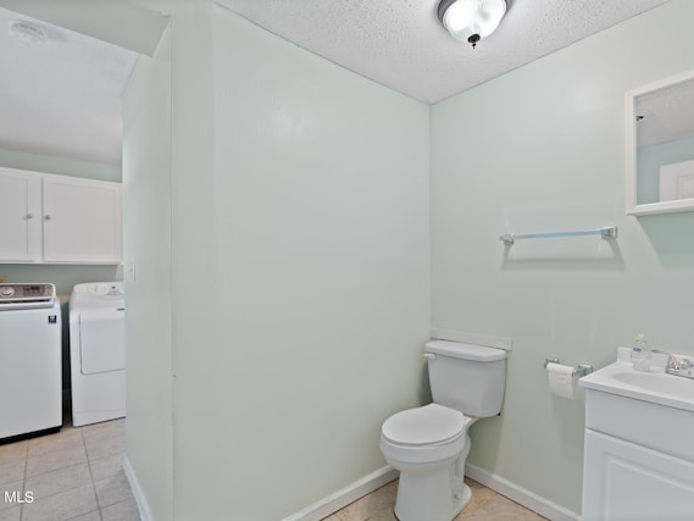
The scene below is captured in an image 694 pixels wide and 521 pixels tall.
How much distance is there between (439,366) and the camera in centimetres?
204

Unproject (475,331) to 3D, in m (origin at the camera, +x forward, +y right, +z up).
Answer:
(2.06, 0.75, -0.41)

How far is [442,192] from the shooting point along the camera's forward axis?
7.34ft

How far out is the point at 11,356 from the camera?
2.71 metres

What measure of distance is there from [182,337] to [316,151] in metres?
1.04

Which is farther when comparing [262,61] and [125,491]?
[125,491]

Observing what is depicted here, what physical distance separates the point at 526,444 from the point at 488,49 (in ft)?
6.56

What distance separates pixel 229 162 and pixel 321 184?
466 millimetres

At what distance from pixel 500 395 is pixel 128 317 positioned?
216 centimetres

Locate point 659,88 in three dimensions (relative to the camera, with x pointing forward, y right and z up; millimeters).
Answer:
(1349, 1217, 669)

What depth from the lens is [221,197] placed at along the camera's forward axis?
1486 millimetres

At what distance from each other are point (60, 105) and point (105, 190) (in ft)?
3.79

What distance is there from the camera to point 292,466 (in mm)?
1682

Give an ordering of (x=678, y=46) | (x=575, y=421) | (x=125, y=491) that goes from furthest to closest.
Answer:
1. (x=125, y=491)
2. (x=575, y=421)
3. (x=678, y=46)

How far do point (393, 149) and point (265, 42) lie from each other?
2.86ft

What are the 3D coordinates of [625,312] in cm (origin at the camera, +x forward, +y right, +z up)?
(150, 120, -23)

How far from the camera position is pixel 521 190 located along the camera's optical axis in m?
1.87

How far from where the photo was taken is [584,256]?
1630 mm

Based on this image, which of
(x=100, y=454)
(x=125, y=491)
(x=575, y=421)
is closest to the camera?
(x=575, y=421)

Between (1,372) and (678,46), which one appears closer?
(678,46)

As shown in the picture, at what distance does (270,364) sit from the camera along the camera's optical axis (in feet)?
5.34

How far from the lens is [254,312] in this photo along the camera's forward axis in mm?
1580

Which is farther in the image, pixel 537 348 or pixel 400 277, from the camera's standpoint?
pixel 400 277
